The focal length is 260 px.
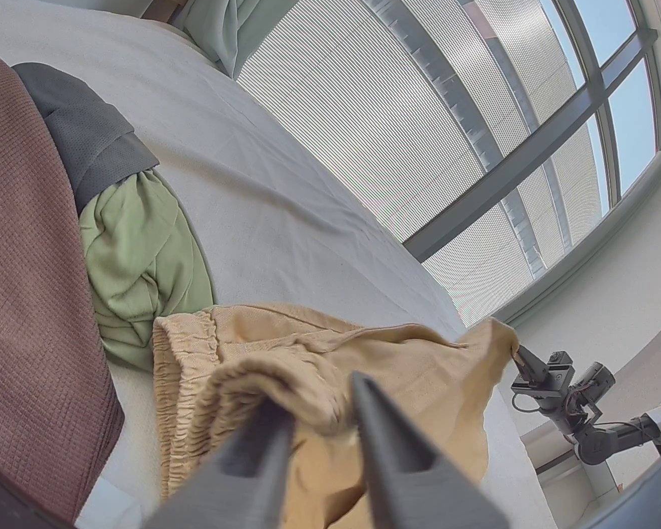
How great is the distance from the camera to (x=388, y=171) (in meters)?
1.214

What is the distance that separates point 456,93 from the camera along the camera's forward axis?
101.4cm

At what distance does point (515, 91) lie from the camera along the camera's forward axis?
3.275 feet

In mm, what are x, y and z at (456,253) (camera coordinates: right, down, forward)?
(775, -61, 1512)

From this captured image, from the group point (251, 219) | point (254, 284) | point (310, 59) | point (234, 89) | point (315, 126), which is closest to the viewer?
point (254, 284)

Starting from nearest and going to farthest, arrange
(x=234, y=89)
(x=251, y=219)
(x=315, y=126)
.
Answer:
(x=251, y=219), (x=234, y=89), (x=315, y=126)

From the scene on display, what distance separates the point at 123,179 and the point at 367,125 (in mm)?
1116

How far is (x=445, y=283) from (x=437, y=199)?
1.922 ft

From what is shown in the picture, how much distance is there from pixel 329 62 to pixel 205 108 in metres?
0.721

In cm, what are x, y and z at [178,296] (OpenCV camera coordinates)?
(-9.2, 2.1, 14.3)

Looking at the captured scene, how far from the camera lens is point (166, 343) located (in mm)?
114

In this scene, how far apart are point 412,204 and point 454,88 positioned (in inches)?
24.77

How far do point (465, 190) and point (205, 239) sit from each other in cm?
148.8

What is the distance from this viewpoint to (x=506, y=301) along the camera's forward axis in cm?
181.5

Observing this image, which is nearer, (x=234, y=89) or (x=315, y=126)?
(x=234, y=89)

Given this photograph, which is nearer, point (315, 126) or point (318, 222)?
point (318, 222)

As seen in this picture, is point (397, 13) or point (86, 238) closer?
point (86, 238)

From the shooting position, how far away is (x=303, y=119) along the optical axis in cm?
100.5

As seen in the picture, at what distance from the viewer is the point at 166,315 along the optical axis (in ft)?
0.447

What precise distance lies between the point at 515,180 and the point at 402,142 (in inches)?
27.18

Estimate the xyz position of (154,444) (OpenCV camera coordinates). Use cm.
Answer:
(-9.4, 10.0, 10.8)

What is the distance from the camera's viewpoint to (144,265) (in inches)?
5.12

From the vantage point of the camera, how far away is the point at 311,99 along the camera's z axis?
3.119ft
